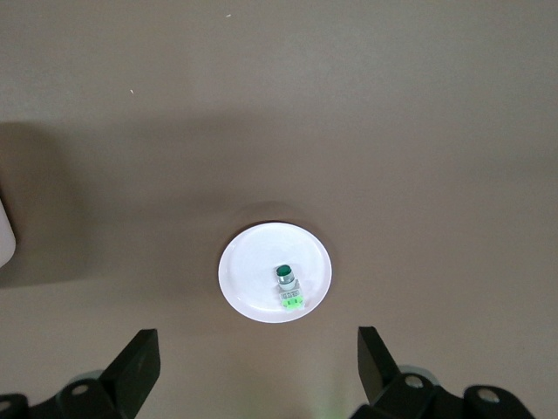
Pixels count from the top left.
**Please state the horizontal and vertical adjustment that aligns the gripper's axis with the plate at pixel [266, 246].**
0.009 m left; 0.042 m down

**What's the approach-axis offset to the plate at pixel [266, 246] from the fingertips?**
0.382 m

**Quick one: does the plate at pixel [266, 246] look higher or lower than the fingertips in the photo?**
higher

